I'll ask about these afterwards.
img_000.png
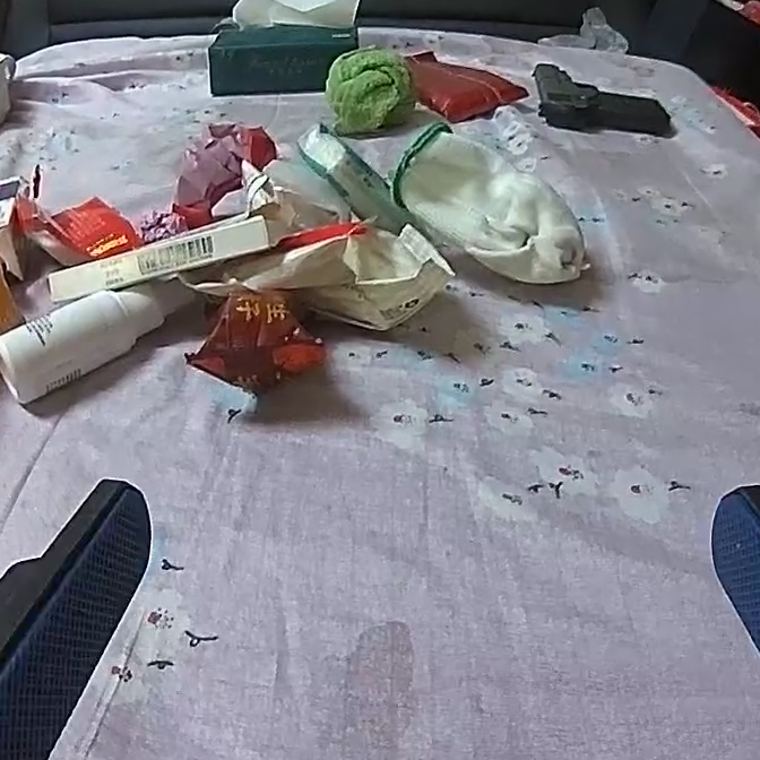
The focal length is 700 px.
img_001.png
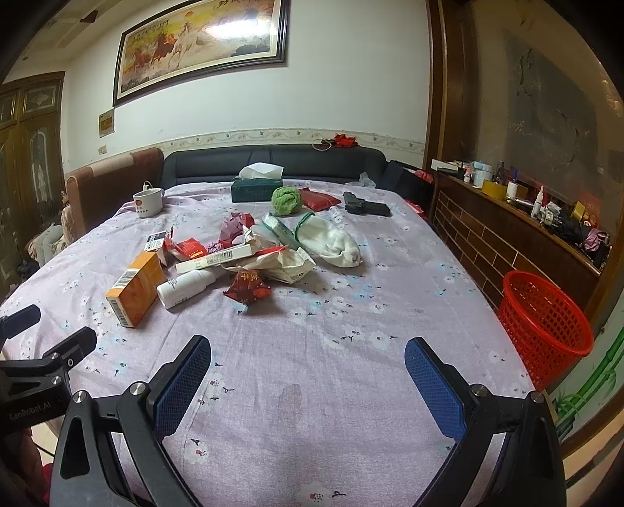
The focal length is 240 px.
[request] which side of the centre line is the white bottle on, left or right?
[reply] Left.
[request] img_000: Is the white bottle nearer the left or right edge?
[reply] Left.
